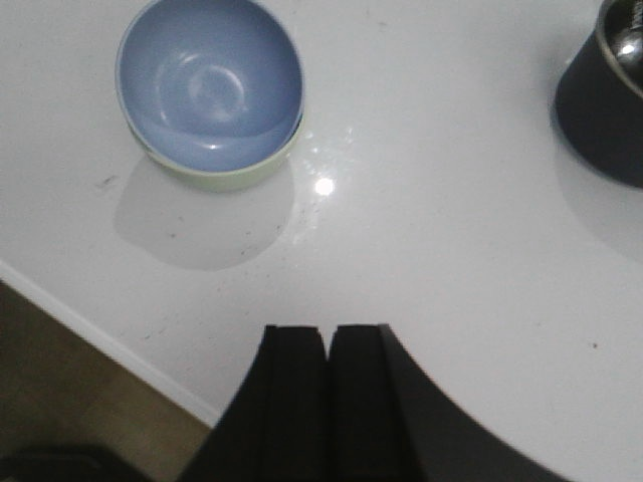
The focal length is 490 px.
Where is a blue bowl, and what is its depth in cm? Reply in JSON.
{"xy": [211, 79], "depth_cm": 41.4}
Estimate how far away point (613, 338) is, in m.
0.38
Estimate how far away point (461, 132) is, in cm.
45.8
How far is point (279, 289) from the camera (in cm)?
37.5
